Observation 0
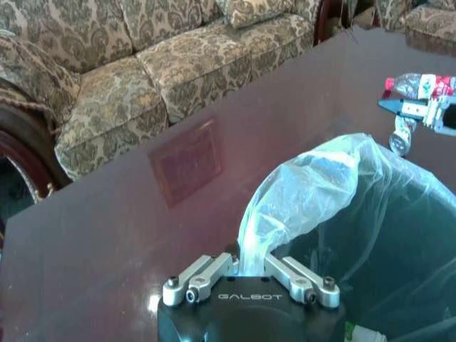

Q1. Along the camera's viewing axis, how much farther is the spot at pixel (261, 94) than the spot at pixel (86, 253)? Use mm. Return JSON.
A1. {"value_mm": 373}

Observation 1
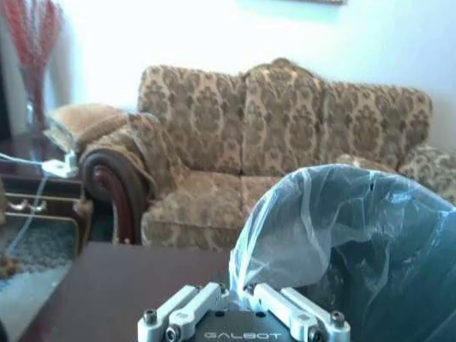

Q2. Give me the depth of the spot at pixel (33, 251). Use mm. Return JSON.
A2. {"value_mm": 1805}

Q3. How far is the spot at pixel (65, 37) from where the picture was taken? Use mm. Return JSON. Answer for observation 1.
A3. {"value_mm": 2086}

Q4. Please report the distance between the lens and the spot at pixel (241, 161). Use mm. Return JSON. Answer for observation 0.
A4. {"value_mm": 724}

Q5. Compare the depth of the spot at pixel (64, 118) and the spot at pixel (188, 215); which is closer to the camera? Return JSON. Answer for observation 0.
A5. {"value": "spot at pixel (188, 215)"}

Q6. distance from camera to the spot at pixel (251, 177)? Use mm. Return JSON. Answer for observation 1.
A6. {"value_mm": 1865}

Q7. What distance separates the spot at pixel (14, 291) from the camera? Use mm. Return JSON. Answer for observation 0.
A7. {"value_mm": 548}

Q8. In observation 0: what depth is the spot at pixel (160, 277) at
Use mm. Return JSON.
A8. {"value_mm": 519}

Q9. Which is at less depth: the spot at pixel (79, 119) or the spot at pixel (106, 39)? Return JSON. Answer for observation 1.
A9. {"value": "spot at pixel (79, 119)"}

